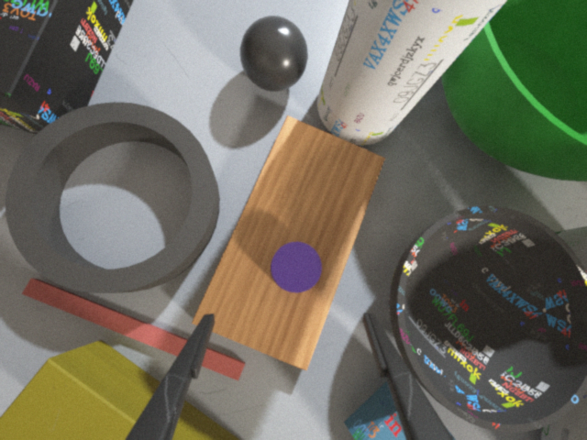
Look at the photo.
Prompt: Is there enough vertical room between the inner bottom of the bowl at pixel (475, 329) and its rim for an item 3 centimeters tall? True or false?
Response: true

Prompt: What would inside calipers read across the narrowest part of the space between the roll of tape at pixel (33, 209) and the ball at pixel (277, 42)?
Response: around 5 centimeters

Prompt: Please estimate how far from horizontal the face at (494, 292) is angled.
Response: around 32°

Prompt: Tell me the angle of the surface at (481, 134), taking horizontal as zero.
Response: around 69°

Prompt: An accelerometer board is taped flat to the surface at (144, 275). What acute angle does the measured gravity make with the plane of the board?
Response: around 90°

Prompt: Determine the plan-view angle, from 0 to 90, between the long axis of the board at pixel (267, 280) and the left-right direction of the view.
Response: around 68°

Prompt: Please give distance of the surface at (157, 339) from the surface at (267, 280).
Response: around 6 centimeters

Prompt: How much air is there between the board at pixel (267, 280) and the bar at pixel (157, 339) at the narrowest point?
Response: around 1 centimeter

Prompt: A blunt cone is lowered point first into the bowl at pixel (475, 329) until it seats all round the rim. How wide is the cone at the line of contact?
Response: around 10 centimeters

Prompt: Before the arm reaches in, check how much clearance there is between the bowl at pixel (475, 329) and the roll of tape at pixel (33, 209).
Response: around 10 centimeters

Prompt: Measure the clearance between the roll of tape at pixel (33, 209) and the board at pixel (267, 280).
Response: around 1 centimeter

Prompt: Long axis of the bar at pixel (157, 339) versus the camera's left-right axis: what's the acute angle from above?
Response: around 22°

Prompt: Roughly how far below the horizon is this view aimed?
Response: around 77°

